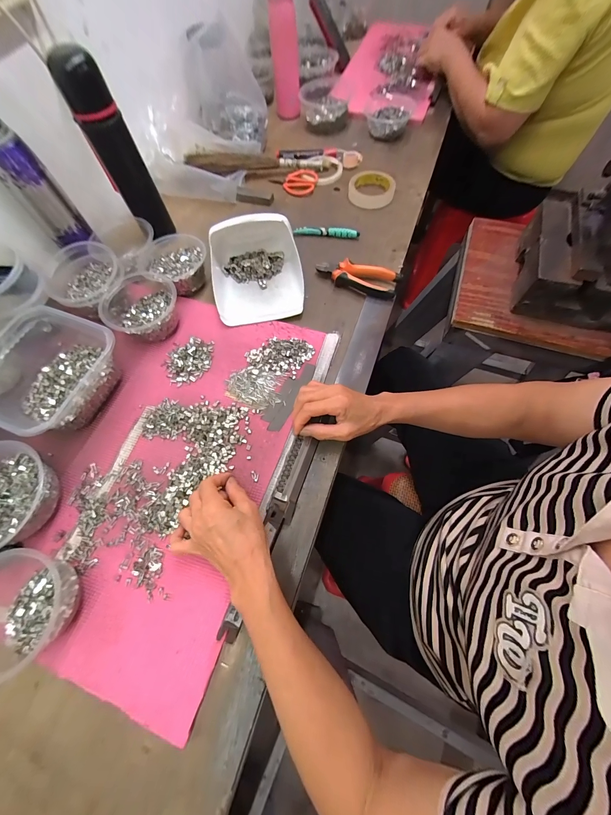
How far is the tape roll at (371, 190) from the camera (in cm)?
63.6
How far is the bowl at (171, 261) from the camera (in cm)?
53.3
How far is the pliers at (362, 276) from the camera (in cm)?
52.6
